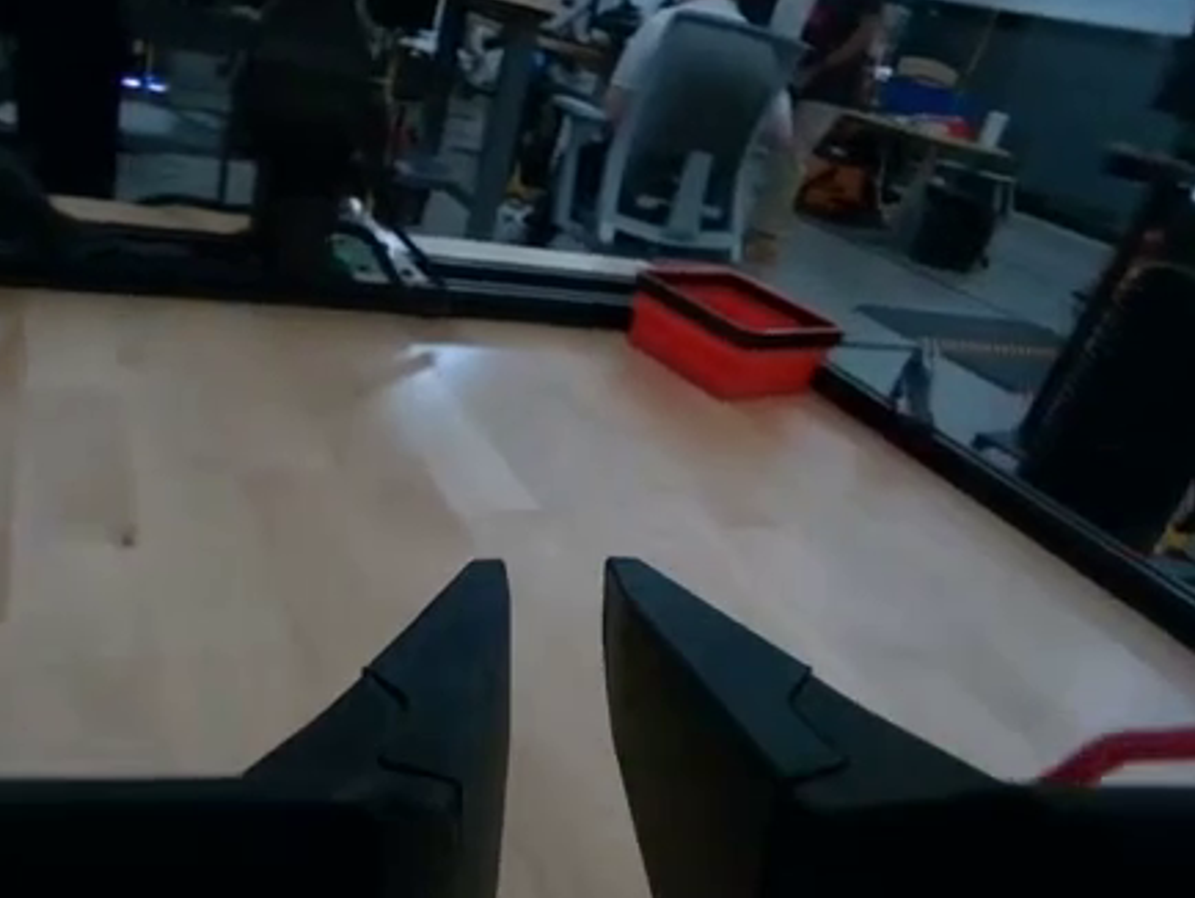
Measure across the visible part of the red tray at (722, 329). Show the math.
True size ≈ 13.5 cm
Edges: (637, 289), (811, 376)
Size in pixels = sqrt((811 - 637)^2 + (376 - 289)^2) = 195 px
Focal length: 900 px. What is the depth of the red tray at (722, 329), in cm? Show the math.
Depth = focal length * true size / size in pixels = 900 * 13.5 / 195 = 62.3 cm
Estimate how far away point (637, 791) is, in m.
0.087
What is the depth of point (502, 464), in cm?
43.9
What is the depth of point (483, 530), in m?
0.382
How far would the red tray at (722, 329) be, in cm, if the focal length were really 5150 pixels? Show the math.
Depth = focal length * true size / size in pixels = 5150 * 13.5 / 195 = 356.5 cm
